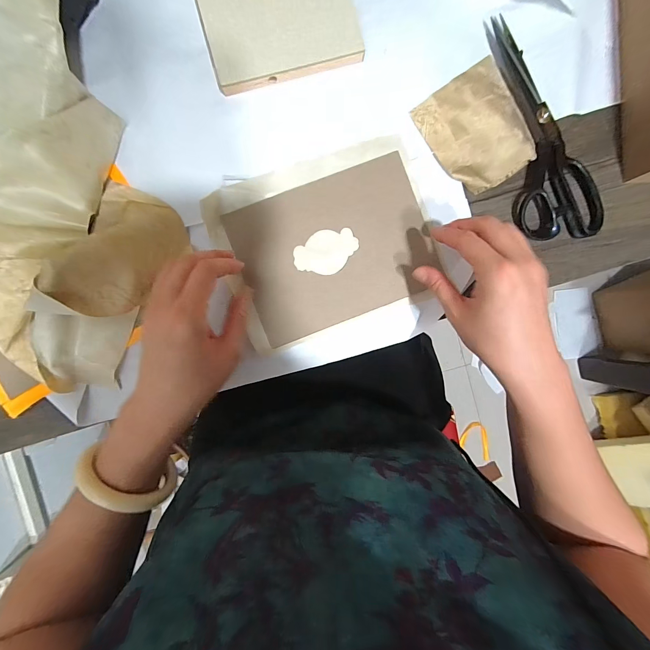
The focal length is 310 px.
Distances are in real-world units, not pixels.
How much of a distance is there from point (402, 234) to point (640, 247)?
10.62 inches

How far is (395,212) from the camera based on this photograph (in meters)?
0.34

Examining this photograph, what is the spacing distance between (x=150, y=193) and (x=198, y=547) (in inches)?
12.75

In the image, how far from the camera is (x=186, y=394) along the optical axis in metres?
0.23

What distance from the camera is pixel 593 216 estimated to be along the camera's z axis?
1.114 ft

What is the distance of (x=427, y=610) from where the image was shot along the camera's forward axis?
0.522 feet

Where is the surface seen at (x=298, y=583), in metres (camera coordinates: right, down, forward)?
(-0.014, 0.139, 0.168)

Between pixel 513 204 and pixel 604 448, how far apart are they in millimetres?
1185

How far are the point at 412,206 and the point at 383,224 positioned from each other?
0.04m

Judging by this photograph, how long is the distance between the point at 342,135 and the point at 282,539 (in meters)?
0.37

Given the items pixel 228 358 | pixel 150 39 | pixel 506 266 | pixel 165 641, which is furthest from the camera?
pixel 150 39

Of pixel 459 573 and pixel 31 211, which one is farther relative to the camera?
pixel 31 211

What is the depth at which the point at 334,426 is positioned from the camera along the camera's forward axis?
352 mm

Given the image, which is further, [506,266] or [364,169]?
[364,169]

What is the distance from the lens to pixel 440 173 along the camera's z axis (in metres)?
0.33

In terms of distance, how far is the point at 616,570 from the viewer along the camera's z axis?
0.24 meters

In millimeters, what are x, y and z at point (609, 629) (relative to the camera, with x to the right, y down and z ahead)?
(152, 162, 166)

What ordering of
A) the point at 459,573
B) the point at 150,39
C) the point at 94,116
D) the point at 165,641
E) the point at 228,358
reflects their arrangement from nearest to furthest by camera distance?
the point at 165,641 < the point at 459,573 < the point at 228,358 < the point at 94,116 < the point at 150,39

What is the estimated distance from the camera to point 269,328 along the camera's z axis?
0.33 meters

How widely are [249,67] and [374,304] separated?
0.908 ft

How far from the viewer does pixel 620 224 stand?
0.35 metres

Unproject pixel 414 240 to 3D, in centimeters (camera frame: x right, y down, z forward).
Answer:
(9.6, -9.2, 33.5)

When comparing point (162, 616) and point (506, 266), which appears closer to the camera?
point (162, 616)
